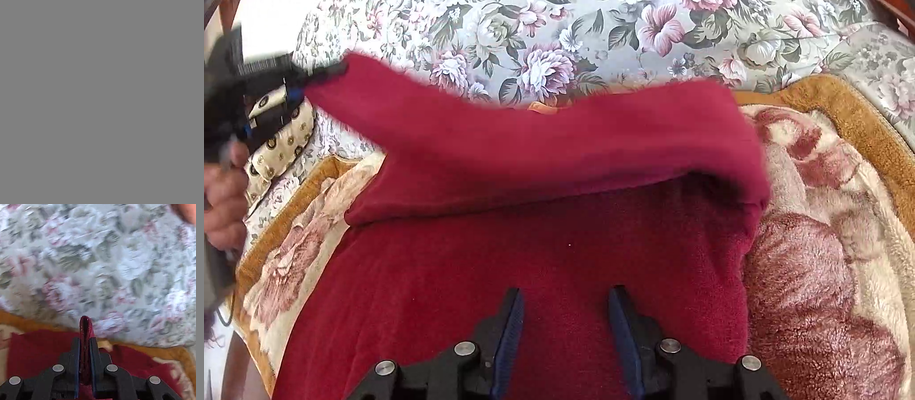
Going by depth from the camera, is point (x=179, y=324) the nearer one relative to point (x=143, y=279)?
No
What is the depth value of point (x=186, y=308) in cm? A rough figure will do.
46 cm
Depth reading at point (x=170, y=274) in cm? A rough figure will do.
40 cm
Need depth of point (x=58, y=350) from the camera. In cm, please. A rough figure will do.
25 cm
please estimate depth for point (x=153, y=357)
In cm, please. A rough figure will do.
40 cm
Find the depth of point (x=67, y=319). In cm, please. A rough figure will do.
32 cm
